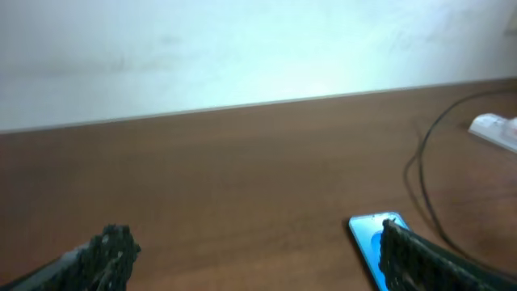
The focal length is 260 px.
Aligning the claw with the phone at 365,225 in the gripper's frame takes 14 cm to the right and 18 cm down.
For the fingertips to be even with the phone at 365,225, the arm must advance 20 cm.
